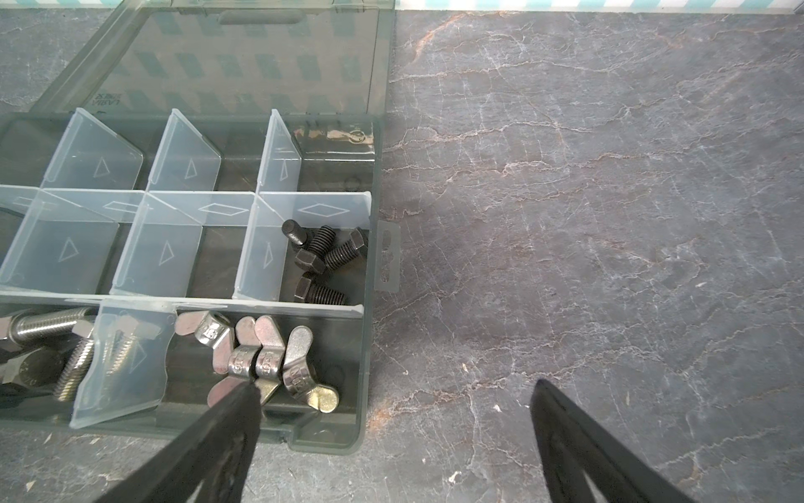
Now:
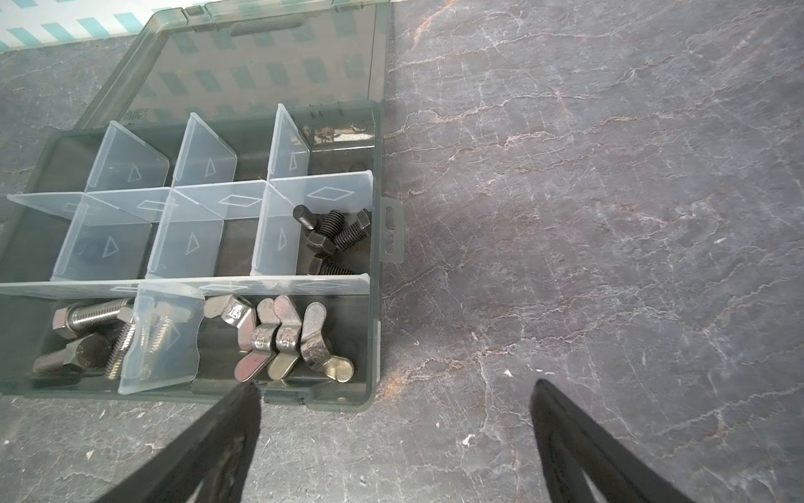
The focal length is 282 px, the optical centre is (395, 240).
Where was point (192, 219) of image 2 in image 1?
[168, 225]
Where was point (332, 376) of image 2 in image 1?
[315, 406]
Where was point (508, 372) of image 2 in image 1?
[497, 407]
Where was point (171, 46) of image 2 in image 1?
[151, 26]
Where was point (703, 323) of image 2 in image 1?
[683, 365]
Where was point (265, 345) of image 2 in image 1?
[244, 369]
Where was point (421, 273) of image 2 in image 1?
[413, 298]
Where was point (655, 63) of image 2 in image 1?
[648, 103]
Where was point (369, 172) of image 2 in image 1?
[368, 194]
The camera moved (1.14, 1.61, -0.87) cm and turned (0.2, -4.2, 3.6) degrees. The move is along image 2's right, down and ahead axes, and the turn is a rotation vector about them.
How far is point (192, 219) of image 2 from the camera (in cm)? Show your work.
Match in image 1: (168, 225)
Lens distortion: small
Without the rotation = (168, 225) rotated by (-0.2, 4.2, -3.6) degrees = (200, 240)
Shift in y = 240 − 219 = 21 px
Pixels from centre = 240 − 240 = 0 px
Depth = (focal length × move down − pixels from centre × move ahead) ÷ shift = (282 × 1.61 − 0 × (-0.87)) ÷ 21 = (454.02 − 0) ÷ 21 = 454.02 ÷ 21 = 21.6 cm
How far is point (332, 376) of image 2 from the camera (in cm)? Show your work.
Match in image 1: (315, 406)
Lens distortion: small, but non-square pixels can throw off triangulation
Depth by eye ≈ 19.3 cm
